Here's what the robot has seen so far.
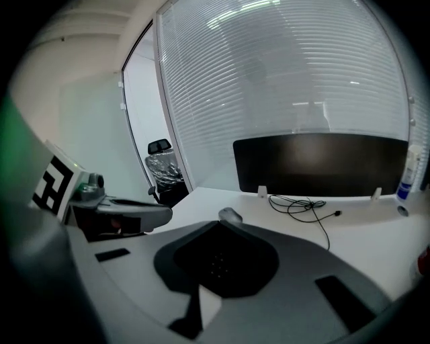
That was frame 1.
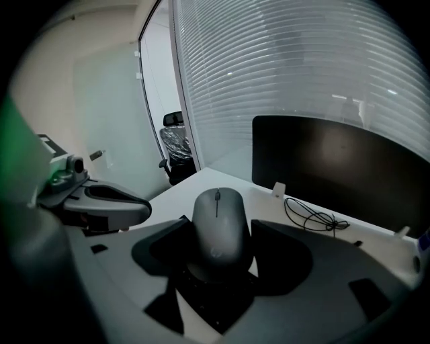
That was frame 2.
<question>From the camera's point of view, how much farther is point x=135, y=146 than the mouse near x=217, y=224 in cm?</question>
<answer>Approx. 94.4 centimetres</answer>
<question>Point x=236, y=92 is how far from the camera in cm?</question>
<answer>Approx. 29.3 centimetres</answer>
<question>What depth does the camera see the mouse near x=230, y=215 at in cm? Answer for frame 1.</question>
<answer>Approx. 34.4 centimetres</answer>
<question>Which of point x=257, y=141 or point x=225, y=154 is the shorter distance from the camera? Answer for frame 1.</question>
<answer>Point x=257, y=141</answer>
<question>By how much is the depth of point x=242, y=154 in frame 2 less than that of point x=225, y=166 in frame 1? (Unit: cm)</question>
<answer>10.8 centimetres</answer>
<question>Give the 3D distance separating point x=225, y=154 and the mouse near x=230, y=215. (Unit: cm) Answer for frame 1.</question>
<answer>Approx. 27.4 centimetres</answer>
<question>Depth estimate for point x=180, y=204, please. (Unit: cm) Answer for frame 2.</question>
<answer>Approx. 36.2 centimetres</answer>
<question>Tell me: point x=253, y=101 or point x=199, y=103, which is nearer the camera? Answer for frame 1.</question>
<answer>Point x=253, y=101</answer>
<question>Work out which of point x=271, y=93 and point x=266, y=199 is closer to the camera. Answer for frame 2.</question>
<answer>Point x=271, y=93</answer>
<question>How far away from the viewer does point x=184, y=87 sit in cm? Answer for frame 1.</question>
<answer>Approx. 44.1 centimetres</answer>
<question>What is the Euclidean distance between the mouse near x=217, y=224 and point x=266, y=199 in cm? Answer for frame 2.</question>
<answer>Approx. 28.5 centimetres</answer>
